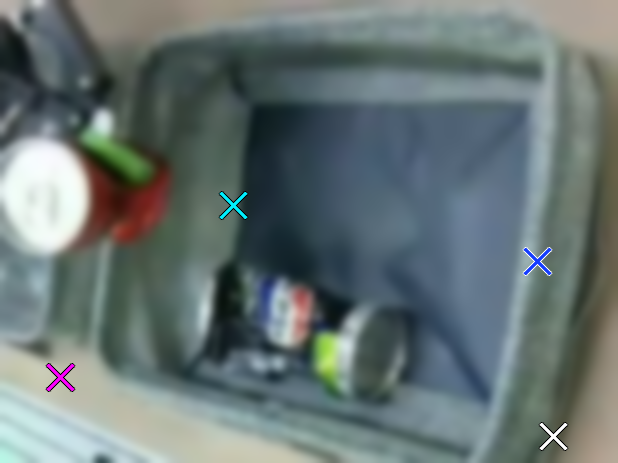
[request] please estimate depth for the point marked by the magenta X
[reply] Around 68.8 centimeters
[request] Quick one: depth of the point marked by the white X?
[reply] Around 41.1 centimeters
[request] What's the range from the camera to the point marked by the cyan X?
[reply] Around 57.6 centimeters
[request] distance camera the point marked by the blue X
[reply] Around 36.7 centimeters
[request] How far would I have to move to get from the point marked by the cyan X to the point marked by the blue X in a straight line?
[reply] Around 25.9 centimeters
